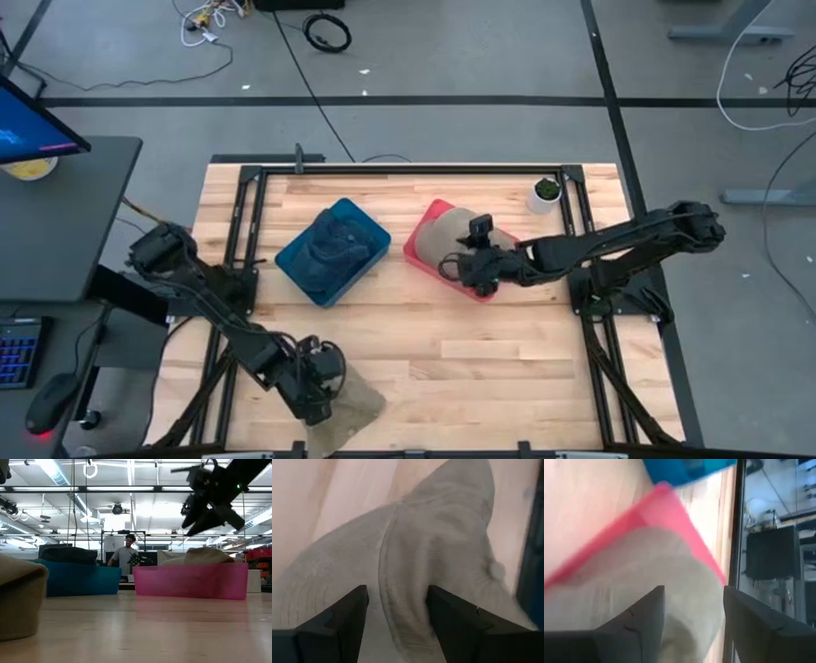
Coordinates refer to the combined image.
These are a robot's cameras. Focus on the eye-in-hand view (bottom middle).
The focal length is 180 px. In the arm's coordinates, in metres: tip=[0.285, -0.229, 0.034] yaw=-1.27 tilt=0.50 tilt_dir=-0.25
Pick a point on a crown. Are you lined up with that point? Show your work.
Crown: pixel (396, 600)
Spot straight below the gripper: (396, 594)
Error right in the picture ≈ 0.000 m
Error up in the picture ≈ -0.003 m
Picture right, in the arm's axes = (cos(yaw), sin(yaw)) = (cos(-1.27), sin(-1.27)) = (0.296, -0.955)
Picture up, in the arm's axes = (-sin(yaw), cos(yaw)) = (0.955, 0.296)
Move = error right × picture right + error up × picture up = 0.000 × (0.296, -0.955) + (-0.003) × (0.955, 0.296) = (-0.003, -0.001) m
Goal = tip + move = (0.285, -0.229) + (-0.003, -0.001) = (0.282, -0.230) m
Distance to move = √((-0.003)² + (-0.001)²) = 0.003 m
Lined up (within 0.02 m)? 0.003 < 0.02, so yes
